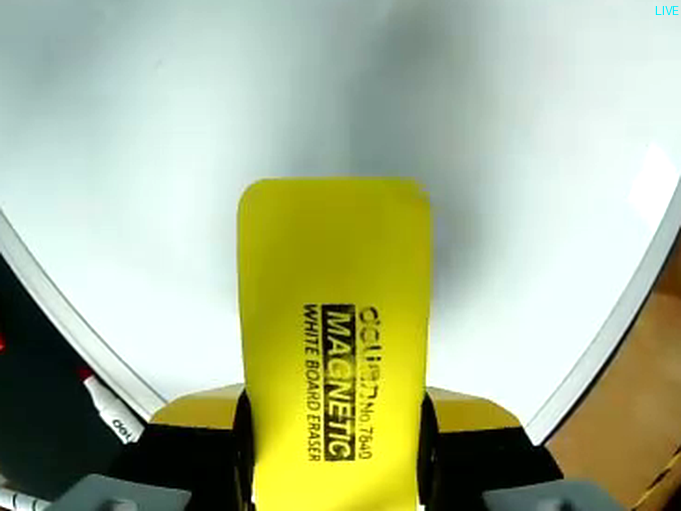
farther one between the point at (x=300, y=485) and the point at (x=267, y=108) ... The point at (x=267, y=108).
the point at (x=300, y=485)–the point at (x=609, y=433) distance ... 8.4 inches.
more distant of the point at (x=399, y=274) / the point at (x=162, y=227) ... The point at (x=162, y=227).
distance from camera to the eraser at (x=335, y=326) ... 3.6 inches.
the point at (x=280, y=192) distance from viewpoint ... 3.6 inches.
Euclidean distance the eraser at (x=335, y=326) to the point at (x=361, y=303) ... 0.3 inches.
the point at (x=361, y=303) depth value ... 3.6 inches.
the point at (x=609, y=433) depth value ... 7.4 inches.
